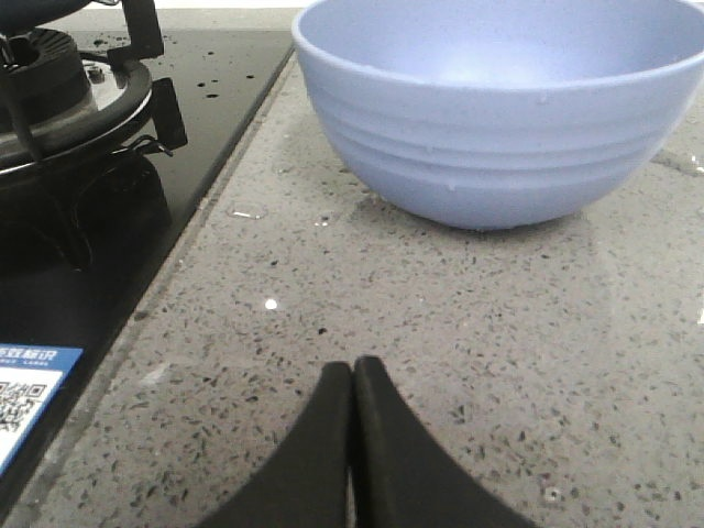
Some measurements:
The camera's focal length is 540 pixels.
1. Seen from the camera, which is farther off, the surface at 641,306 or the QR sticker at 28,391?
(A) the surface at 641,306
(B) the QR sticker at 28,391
(A)
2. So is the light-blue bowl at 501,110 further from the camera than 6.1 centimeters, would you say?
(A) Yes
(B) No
(A)
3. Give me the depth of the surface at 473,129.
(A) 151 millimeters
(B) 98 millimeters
(A)
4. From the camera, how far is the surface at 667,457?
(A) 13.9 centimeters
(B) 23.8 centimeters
(A)
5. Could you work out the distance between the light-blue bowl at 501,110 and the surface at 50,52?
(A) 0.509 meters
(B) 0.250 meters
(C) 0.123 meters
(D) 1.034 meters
(B)
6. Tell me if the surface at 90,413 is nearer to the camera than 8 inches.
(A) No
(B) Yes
(B)
